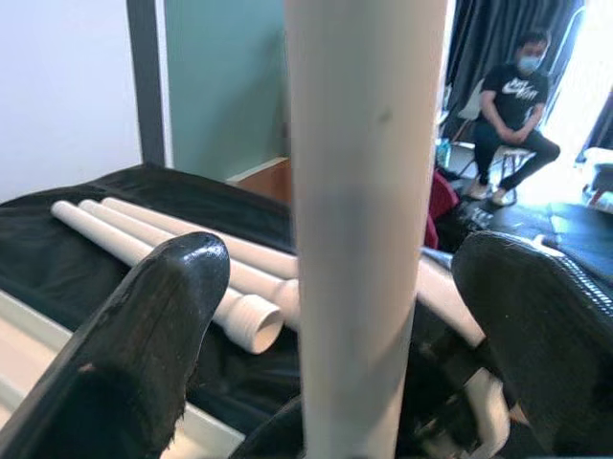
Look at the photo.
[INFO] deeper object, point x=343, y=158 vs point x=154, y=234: point x=154, y=234
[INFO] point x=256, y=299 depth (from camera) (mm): 360
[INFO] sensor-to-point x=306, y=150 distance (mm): 64
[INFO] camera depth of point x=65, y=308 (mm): 367
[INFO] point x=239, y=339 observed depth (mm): 336
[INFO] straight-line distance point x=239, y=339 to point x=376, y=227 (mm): 295
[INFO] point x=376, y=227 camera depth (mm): 67
